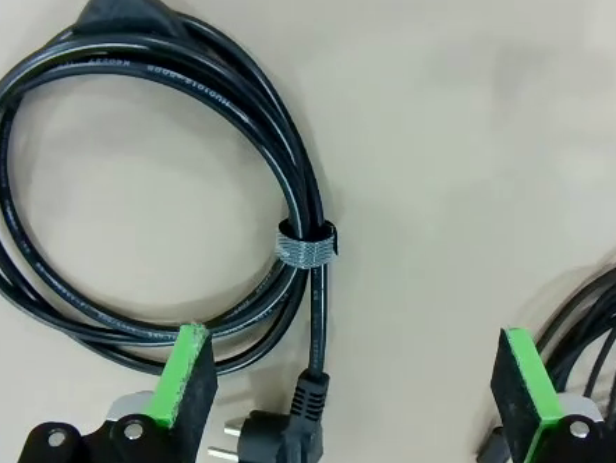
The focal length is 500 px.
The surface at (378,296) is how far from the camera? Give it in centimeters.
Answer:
Somewhere near 21.8 cm.
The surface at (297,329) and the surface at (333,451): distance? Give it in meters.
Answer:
~0.087 m
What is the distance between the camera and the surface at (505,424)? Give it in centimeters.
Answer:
I'd say 12.0 cm.
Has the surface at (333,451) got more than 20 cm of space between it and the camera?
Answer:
Yes
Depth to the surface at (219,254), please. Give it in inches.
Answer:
Around 8.0 in.
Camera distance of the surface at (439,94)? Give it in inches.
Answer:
7.2 in from the camera.
